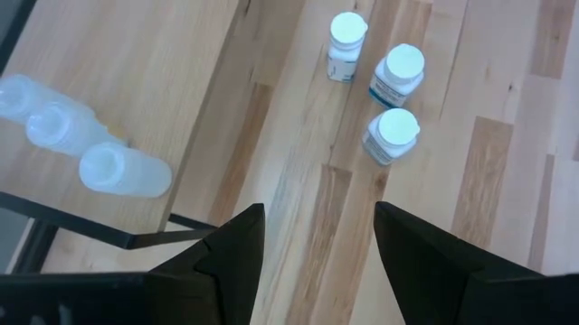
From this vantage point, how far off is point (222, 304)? 6.2 cm
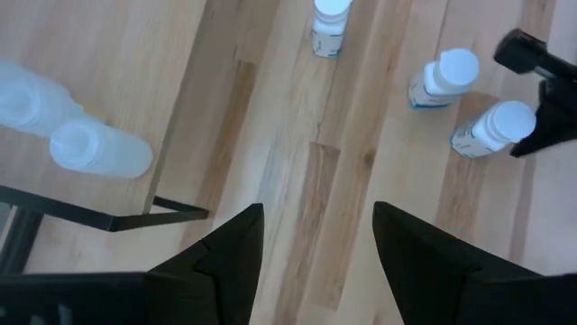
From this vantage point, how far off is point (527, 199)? 34.8 cm
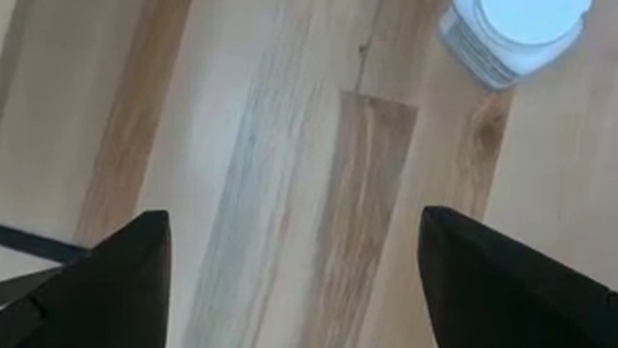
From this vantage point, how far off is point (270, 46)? 35.7 cm
